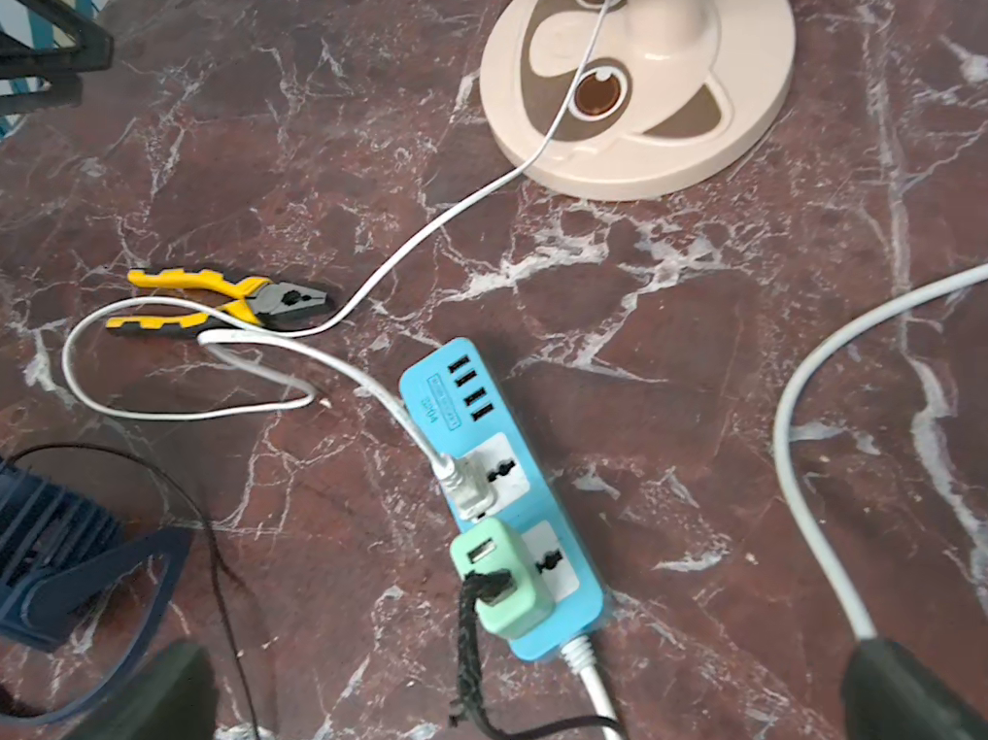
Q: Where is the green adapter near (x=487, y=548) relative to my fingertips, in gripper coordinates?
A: left by 1.8 cm, down by 12.3 cm, forward by 14.0 cm
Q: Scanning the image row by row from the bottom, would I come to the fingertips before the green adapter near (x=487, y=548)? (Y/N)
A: Y
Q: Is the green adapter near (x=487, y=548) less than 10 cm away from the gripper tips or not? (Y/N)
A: N
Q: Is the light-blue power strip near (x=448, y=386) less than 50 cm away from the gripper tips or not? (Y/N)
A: Y
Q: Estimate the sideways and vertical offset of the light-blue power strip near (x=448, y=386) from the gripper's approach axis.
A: left by 4.6 cm, down by 11.8 cm
